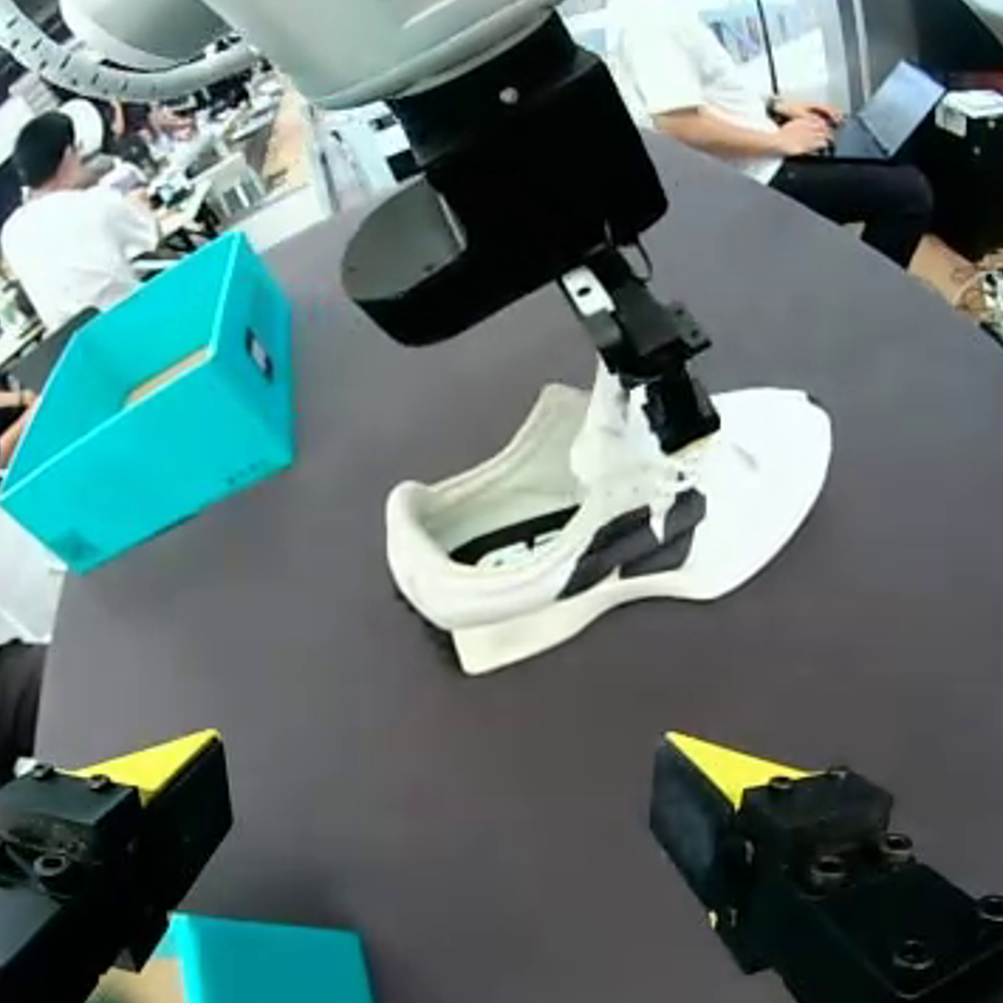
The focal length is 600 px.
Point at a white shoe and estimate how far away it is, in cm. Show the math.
Position in the image: (509, 515)
Opposite edges: (577, 392), (643, 596)
Apparent span = √((643 − 577)² + (596 − 392)²) = 214 px
Real span ≈ 12.2 cm
Distance = focal length × real span ÷ apparent span = 600 × 12.2 ÷ 214 = 34.2 cm
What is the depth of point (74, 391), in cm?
68.8
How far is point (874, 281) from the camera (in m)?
0.437
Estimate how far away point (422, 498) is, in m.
0.326
